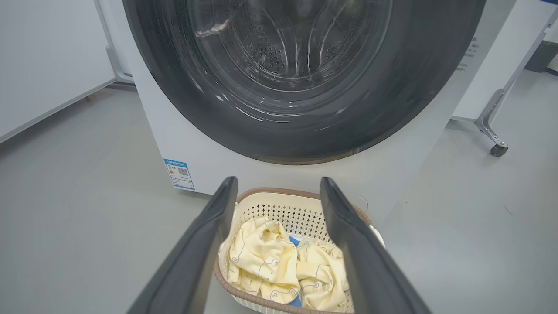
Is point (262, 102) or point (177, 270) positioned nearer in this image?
point (177, 270)

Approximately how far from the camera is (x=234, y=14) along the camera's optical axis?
0.359m

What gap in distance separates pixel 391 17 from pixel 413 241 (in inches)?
21.38

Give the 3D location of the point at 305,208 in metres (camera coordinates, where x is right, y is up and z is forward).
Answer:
(0.065, -0.133, 0.502)

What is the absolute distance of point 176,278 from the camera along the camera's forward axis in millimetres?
60

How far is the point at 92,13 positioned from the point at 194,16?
1.024 metres

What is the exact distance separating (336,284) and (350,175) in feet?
0.691

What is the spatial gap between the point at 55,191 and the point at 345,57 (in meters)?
0.869

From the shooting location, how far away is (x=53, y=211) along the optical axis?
0.570 metres

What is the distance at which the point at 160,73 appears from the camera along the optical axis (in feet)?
1.197

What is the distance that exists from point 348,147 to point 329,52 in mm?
164

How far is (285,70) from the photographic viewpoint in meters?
0.407

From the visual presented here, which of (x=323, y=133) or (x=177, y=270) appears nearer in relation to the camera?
(x=177, y=270)

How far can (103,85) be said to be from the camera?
106.3 cm

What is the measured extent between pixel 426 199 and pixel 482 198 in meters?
0.211

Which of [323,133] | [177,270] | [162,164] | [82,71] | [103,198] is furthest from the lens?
[82,71]

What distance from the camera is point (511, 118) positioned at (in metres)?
1.151

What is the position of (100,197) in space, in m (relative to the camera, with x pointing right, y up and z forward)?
(-0.517, -0.134, 0.614)

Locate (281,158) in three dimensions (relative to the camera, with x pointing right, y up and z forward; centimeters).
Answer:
(0.8, -1.3, 42.2)

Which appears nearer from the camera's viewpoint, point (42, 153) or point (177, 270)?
point (177, 270)

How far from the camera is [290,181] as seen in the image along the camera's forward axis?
510mm

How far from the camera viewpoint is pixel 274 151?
1.363 feet

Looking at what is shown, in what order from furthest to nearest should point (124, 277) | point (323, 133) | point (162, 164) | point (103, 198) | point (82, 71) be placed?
point (82, 71), point (162, 164), point (103, 198), point (124, 277), point (323, 133)
